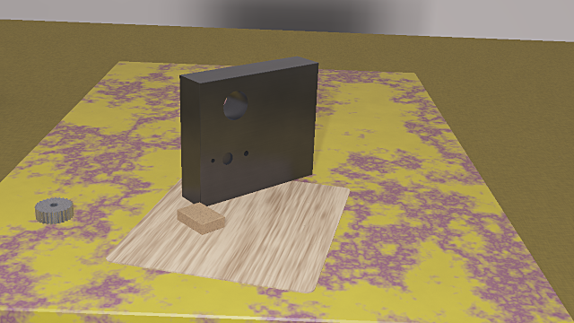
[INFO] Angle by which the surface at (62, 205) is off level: 0°
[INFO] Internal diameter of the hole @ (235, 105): 4 cm
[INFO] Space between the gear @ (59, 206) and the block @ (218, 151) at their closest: 14 cm
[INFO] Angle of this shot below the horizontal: 22°
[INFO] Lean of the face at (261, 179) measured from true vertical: 0°
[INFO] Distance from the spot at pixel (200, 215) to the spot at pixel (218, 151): 9 cm
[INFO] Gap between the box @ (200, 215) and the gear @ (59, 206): 13 cm
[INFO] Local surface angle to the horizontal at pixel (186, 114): 90°
